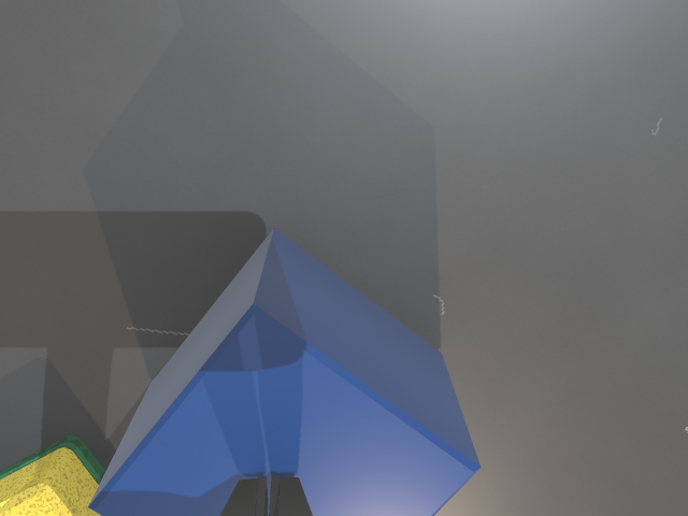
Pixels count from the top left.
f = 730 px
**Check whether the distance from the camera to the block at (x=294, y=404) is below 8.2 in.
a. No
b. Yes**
b

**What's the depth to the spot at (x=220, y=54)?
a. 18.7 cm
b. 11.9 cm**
a

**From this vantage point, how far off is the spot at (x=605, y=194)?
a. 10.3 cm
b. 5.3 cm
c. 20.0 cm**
c

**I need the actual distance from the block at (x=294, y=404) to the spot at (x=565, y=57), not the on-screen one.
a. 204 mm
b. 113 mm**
b

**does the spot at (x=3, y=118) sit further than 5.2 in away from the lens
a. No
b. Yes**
b

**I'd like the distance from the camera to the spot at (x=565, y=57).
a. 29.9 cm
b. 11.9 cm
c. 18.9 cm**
c

